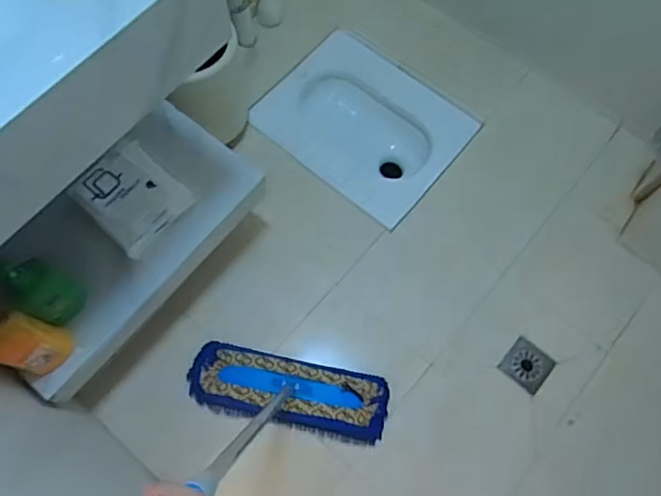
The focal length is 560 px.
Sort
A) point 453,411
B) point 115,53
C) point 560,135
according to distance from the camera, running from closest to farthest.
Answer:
1. point 115,53
2. point 453,411
3. point 560,135

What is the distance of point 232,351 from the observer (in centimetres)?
136.5

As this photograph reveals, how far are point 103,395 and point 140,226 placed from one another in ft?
1.35

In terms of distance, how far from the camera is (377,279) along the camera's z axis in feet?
4.71

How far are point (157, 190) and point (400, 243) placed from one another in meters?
0.64

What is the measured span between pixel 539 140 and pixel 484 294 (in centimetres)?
54.9

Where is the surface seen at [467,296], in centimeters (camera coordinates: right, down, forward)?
(34.4, 12.3, 139.9)

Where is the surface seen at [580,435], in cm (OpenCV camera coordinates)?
(60.7, 45.5, 135.1)

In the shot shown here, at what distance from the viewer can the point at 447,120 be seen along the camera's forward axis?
1738 mm

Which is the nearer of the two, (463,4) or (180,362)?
(180,362)

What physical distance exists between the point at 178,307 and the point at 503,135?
1.06 m

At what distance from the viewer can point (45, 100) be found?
2.047ft

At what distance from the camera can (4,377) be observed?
3.176ft

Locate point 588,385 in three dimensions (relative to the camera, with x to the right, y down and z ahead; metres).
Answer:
(0.652, 0.347, 1.406)

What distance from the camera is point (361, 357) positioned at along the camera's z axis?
1.38 meters

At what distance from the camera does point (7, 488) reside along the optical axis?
96.6cm

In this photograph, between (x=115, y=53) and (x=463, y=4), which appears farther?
(x=463, y=4)

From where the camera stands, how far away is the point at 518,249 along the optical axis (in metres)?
1.50

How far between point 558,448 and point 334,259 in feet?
2.33

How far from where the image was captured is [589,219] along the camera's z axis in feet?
5.25

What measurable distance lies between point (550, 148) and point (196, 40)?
120.9cm

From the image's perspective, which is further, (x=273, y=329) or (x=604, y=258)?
(x=604, y=258)

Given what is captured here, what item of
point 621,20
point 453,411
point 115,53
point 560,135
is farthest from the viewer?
point 560,135
